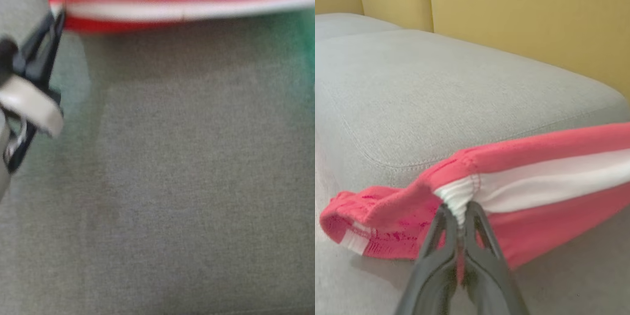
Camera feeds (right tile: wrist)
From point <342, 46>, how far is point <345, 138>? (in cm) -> 64.0 centimeters
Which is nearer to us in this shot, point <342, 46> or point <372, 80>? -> point <372, 80>
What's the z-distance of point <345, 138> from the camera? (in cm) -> 50.0 centimeters
